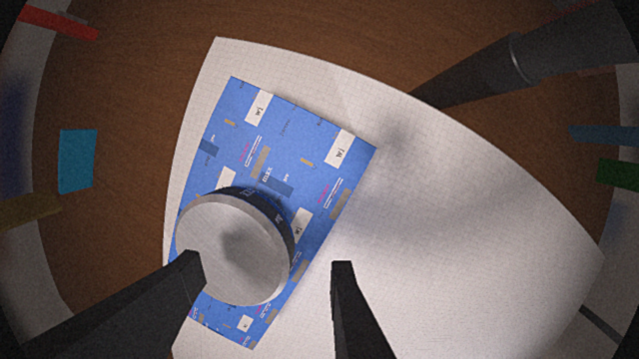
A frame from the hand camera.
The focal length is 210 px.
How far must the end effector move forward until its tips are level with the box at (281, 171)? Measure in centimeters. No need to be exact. 6cm
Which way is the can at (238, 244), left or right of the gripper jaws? left
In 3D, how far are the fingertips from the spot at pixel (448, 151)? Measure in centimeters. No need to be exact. 23cm
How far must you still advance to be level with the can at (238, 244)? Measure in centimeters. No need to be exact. 3cm
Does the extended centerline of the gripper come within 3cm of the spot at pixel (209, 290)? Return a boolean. false
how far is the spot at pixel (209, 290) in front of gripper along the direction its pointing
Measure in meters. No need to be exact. 0.03m
